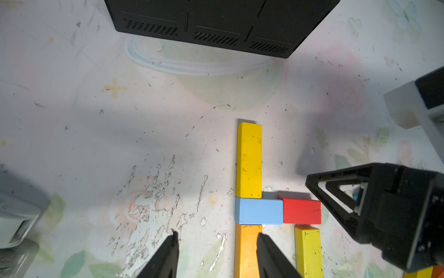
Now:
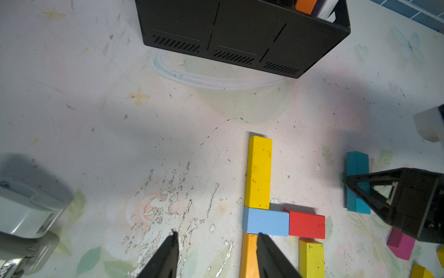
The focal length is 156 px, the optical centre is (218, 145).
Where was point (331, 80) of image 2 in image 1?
[323, 58]
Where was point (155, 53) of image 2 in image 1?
[129, 40]
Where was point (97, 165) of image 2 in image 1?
[74, 165]
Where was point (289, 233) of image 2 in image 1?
[284, 221]
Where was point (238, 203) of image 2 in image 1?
[229, 195]
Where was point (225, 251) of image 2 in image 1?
[217, 244]
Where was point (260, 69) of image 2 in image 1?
[246, 50]
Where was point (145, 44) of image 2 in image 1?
[117, 30]
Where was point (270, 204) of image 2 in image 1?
[263, 193]
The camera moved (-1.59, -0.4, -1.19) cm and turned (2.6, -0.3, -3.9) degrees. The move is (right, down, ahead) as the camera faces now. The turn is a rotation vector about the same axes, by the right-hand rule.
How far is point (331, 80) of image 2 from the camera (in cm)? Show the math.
Same point in image 1: (323, 58)
Lens distortion: small, but non-square pixels can throw off triangulation
Depth by eye ≈ 29.5 cm
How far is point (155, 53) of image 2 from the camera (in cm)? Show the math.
Same point in image 1: (129, 40)
Lens distortion: small, but non-square pixels can throw off triangulation
Depth by eye ≈ 21.4 cm
